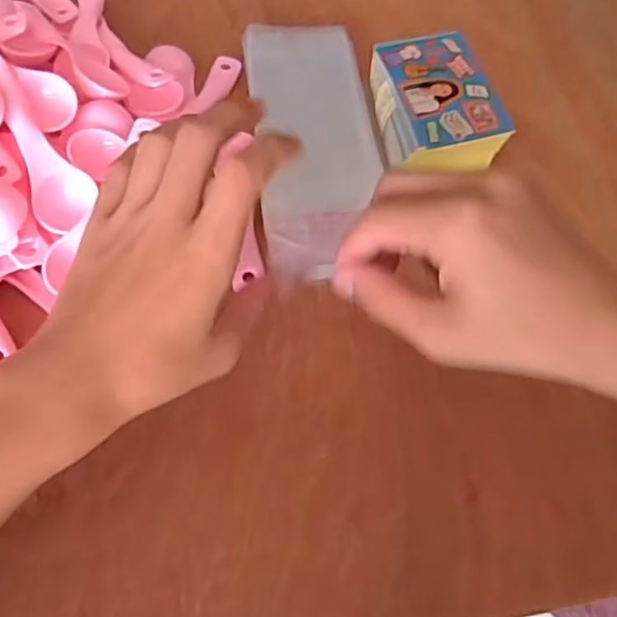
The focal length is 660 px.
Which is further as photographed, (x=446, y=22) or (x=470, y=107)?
(x=446, y=22)

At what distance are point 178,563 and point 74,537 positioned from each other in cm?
5.4

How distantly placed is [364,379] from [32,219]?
0.209 metres

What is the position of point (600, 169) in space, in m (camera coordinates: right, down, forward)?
(0.206, -0.098, 0.473)

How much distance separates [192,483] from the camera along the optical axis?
0.344m

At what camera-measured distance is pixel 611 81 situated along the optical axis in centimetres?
51.7

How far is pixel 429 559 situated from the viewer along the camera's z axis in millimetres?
336

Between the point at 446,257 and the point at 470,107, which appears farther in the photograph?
the point at 470,107

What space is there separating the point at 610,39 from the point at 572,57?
3.8cm

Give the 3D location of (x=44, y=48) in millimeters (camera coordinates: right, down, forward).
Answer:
(-180, -176, 443)

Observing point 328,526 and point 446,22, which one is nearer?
point 328,526

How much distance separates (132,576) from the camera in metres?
0.320

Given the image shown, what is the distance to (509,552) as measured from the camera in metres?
0.339

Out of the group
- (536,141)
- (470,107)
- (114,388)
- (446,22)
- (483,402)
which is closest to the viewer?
(114,388)

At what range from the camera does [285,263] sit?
40.2 centimetres

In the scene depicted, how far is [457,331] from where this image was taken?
0.923 ft

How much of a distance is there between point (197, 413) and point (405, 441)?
0.116 meters

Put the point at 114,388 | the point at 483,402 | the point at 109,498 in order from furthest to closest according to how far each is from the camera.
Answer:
the point at 483,402
the point at 109,498
the point at 114,388

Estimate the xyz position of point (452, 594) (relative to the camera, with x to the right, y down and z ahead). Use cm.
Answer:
(7.1, 14.2, 32.9)

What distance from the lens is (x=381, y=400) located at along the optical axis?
374mm

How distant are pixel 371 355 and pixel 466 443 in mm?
72

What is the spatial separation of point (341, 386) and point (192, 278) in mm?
133

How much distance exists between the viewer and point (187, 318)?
0.916 feet
